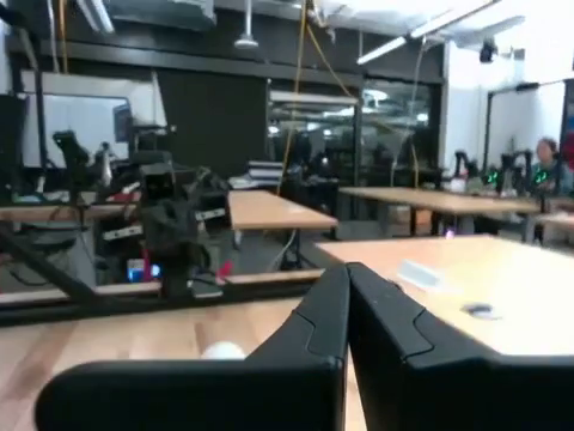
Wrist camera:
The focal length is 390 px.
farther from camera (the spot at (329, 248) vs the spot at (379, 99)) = spot at (379, 99)
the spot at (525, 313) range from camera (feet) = 2.3
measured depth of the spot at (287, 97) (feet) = 15.7
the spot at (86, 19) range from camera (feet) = 14.0
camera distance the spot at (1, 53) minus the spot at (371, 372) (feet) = 11.9
